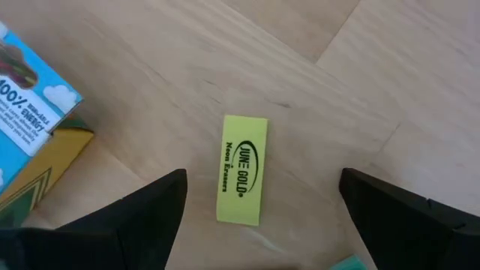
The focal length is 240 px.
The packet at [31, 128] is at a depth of 9.6 centimetres.
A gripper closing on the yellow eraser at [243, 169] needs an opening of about 2.0 centimetres.
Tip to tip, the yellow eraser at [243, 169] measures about 4.7 centimetres.
